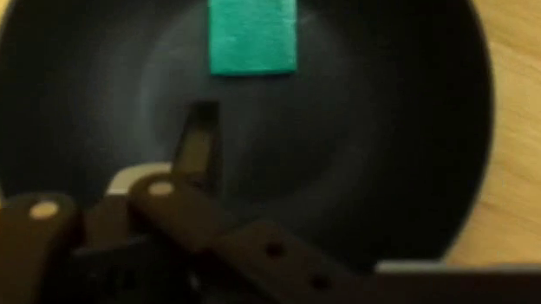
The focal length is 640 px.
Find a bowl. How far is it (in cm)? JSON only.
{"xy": [393, 16], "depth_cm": 25.3}
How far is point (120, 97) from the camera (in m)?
0.27
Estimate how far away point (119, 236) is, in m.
0.11
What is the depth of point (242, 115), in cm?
27.2
